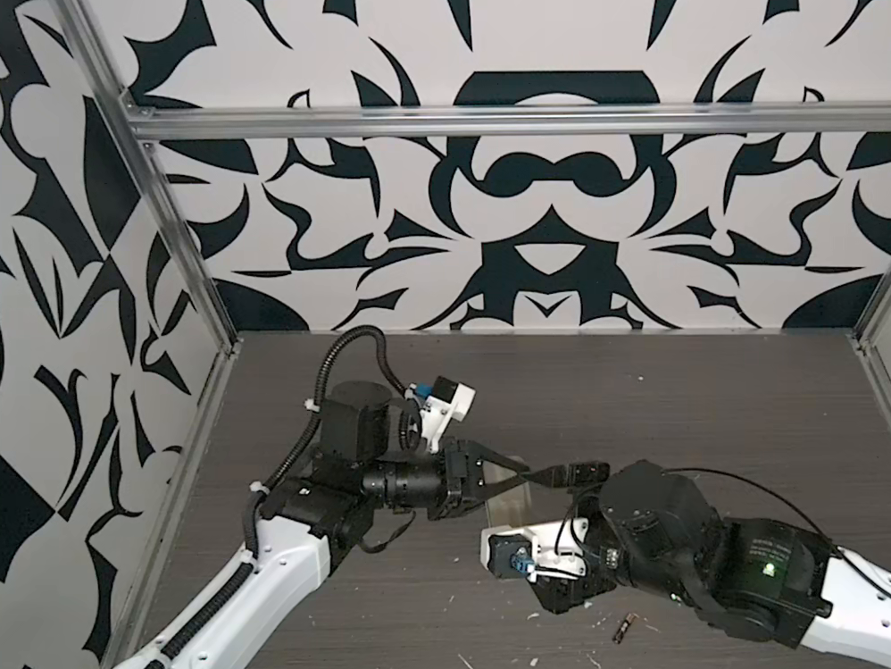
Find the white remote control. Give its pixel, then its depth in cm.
(514, 507), 71.0 cm
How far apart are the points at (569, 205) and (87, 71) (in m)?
0.676
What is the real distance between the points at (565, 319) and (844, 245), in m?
0.486
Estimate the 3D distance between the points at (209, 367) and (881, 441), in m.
1.185
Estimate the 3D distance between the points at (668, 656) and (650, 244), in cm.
65.0
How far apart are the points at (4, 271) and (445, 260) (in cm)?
60.6
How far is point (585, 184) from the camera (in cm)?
105.1
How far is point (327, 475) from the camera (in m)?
0.631
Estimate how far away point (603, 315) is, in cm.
124.6
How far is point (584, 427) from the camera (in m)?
1.110
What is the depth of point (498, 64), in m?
0.932
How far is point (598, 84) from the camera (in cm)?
93.3
